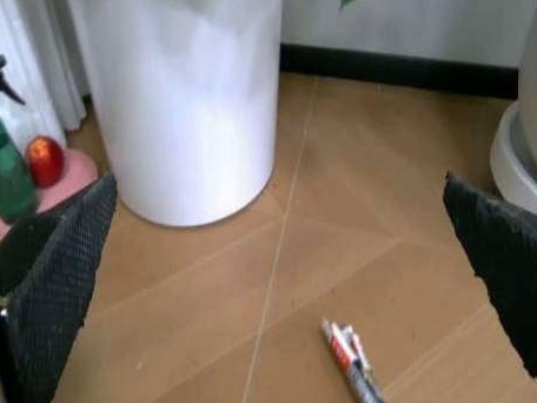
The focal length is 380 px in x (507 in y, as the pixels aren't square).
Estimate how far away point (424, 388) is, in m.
0.511
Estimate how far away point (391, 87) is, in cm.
99.0
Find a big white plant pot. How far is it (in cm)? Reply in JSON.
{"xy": [180, 53], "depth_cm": 54.4}
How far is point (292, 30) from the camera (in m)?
1.031
